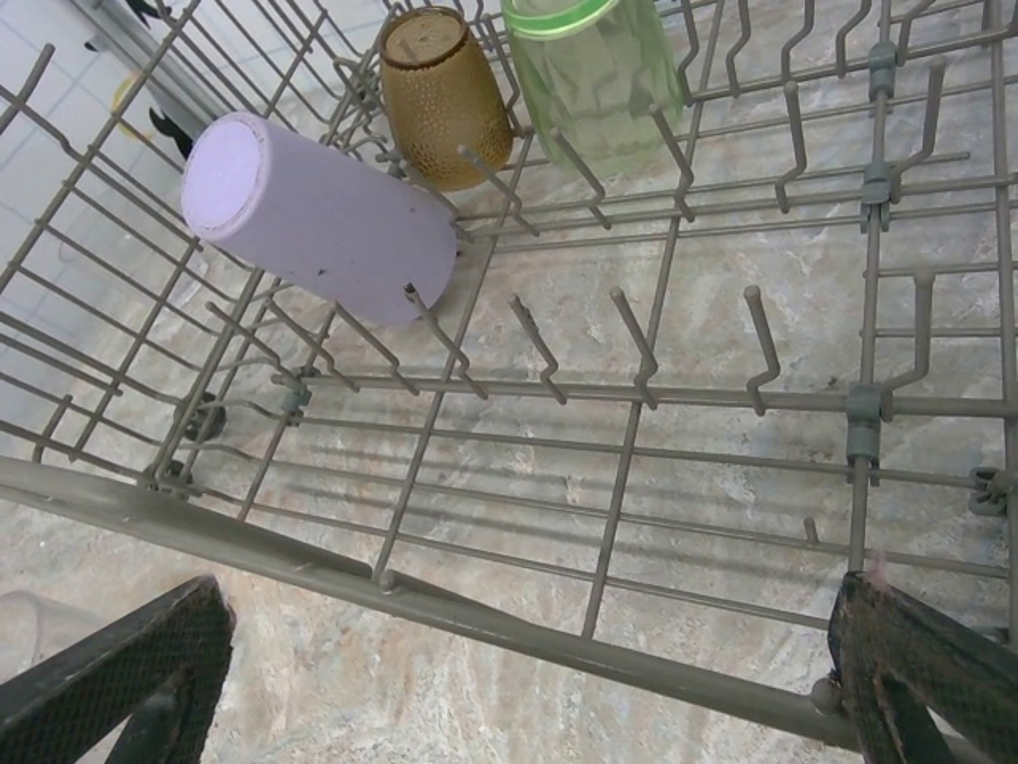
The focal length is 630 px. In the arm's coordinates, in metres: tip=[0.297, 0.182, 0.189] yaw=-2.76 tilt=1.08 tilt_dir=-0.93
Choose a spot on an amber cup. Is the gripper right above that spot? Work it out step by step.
Amber cup: pixel (439, 88)
Spot straight below the gripper: (603, 645)
Gap right in the picture: about -0.080 m
Gap up in the picture: about 0.287 m
Picture right, in the arm's axes = (cos(yaw), sin(yaw)) = (cos(-2.76), sin(-2.76)) = (-0.928, -0.372)
Picture up, in the arm's axes = (-sin(yaw), cos(yaw)) = (0.372, -0.928)
Move = gap right * picture right + gap up * picture up = -0.080 * (-0.928, -0.372) + 0.287 * (0.372, -0.928) = (0.181, -0.237) m
Goal = tip + move = (0.297, 0.182) + (0.181, -0.237) = (0.478, -0.055) m
Distance to move = sqrt(0.181^2 + (-0.237)^2) = 0.298 m
Lined up (within 0.02 m)? 0.298 >= 0.02, so no
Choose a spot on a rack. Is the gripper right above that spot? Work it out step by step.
Rack: pixel (570, 349)
Spot straight below the gripper: (603, 645)
Gap right in the picture: about -0.058 m
Gap up in the picture: about 0.181 m
Picture right, in the arm's axes = (cos(yaw), sin(yaw)) = (cos(-2.76), sin(-2.76)) = (-0.928, -0.372)
Picture up, in the arm's axes = (-sin(yaw), cos(yaw)) = (0.372, -0.928)
Move = gap right * picture right + gap up * picture up = -0.058 * (-0.928, -0.372) + 0.181 * (0.372, -0.928) = (0.121, -0.146) m
Goal = tip + move = (0.297, 0.182) + (0.121, -0.146) = (0.418, 0.036) m
Distance to move = sqrt(0.121^2 + (-0.146)^2) = 0.190 m
Lined up (within 0.02 m)? 0.190 >= 0.02, so no
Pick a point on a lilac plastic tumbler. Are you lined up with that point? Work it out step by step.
Lilac plastic tumbler: pixel (295, 207)
Spot straight below the gripper: (603, 645)
Gap right in the picture: about -0.132 m
Gap up in the picture: about 0.195 m
Picture right, in the arm's axes = (cos(yaw), sin(yaw)) = (cos(-2.76), sin(-2.76)) = (-0.928, -0.372)
Picture up, in the arm's axes = (-sin(yaw), cos(yaw)) = (0.372, -0.928)
Move = gap right * picture right + gap up * picture up = -0.132 * (-0.928, -0.372) + 0.195 * (0.372, -0.928) = (0.195, -0.132) m
Goal = tip + move = (0.297, 0.182) + (0.195, -0.132) = (0.492, 0.050) m
Distance to move = sqrt(0.195^2 + (-0.132)^2) = 0.235 m
Lined up (within 0.02 m)? 0.235 >= 0.02, so no
